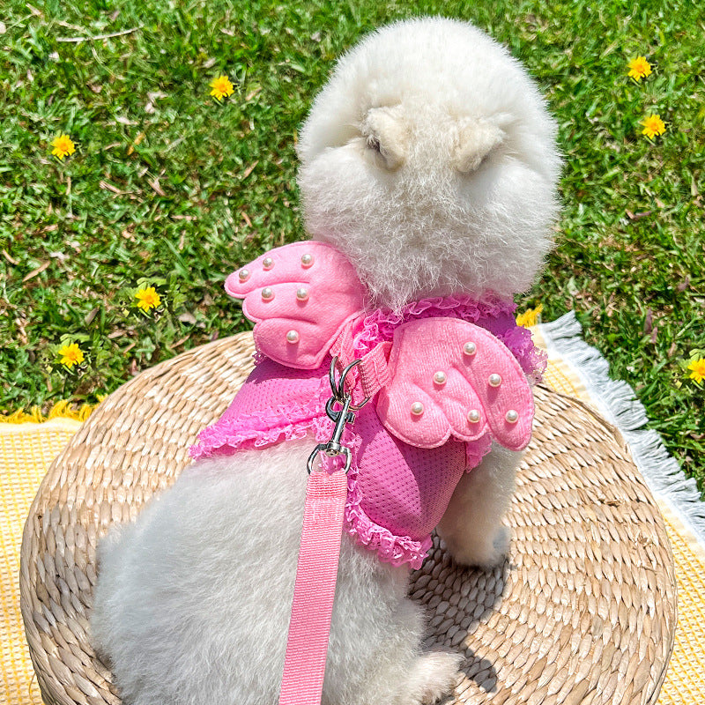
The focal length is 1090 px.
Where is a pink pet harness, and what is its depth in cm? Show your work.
Location: (403, 374)
Edges: (226, 289), (519, 448)
Size in pixels = √((519 − 226)² + (448 − 289)²) = 333 px
True size ≈ 16.2 cm
Depth = focal length × true size / size in pixels = 1090 × 16.2 / 333 = 53.0 cm
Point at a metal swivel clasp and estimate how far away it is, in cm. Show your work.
Location: (337, 417)
Edges: (309, 474), (351, 362)
Size in pixels = √((351 − 309)² + (474 − 362)²) = 120 px
True size ≈ 5.4 cm
Depth = focal length × true size / size in pixels = 1090 × 5.4 / 120 = 49.0 cm
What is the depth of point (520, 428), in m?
0.522
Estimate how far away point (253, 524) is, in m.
0.506
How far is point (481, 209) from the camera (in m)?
0.513
